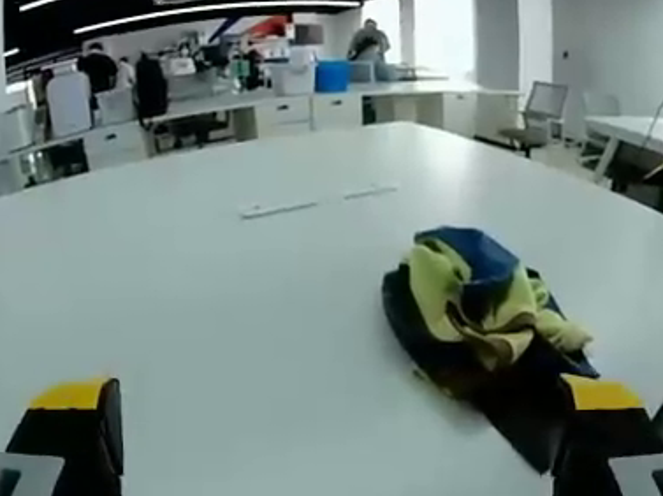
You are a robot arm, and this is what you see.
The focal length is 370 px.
Q: How far into the scene is pixel x=234, y=482, counting from the camera? Roughly is fine. Tell me briefly.
A: Roughly 8 inches from the viewpoint.
Q: How far into the scene is pixel x=347, y=67, counting from the camera? Roughly is fine. Tell me briefly.
A: Roughly 103 inches from the viewpoint.
Q: How far into the scene is pixel x=273, y=259, counting from the camera? Roughly is fine. Tell me briefly.
A: Roughly 19 inches from the viewpoint.
Q: How far into the scene is pixel x=352, y=329, counting from the camera? Roughly is fine. Tell me briefly.
A: Roughly 14 inches from the viewpoint.
Q: How far into the scene is pixel x=445, y=160, counting from the camera? Roughly is fine. Tell me briefly.
A: Roughly 34 inches from the viewpoint.
